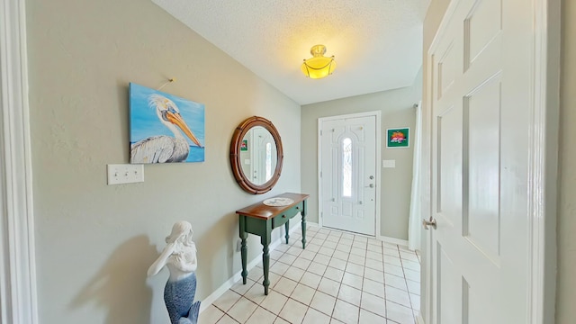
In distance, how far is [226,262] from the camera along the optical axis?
68.9 inches

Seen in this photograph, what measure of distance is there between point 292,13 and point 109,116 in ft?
4.35

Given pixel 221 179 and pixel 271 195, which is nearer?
pixel 221 179

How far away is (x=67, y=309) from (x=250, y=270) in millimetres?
1411

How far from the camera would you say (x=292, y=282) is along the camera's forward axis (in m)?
1.86

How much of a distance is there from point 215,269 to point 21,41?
1.77m

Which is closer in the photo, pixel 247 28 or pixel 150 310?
pixel 150 310

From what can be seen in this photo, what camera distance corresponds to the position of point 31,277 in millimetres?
778

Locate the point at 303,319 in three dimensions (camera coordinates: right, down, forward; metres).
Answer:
(0.12, 1.24, 1.44)

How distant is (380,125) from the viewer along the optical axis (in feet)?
8.93

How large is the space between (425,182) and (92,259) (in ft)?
6.60

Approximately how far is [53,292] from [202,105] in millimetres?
1303

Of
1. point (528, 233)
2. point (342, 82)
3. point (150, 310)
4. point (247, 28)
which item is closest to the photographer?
point (528, 233)

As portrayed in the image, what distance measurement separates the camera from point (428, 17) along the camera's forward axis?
1.23m

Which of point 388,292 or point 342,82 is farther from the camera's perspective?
point 342,82

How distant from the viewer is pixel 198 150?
147 cm

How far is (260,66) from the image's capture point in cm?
201

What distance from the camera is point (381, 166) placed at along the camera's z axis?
2.75 metres

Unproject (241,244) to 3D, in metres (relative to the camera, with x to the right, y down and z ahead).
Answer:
(-0.46, 0.82, 1.83)

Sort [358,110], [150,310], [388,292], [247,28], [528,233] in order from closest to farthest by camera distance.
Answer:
[528,233] < [150,310] < [247,28] < [388,292] < [358,110]

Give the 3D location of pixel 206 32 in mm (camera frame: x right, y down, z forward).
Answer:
(-666, -1056, 1499)

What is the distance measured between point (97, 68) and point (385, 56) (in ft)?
7.31

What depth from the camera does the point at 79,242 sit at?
92cm
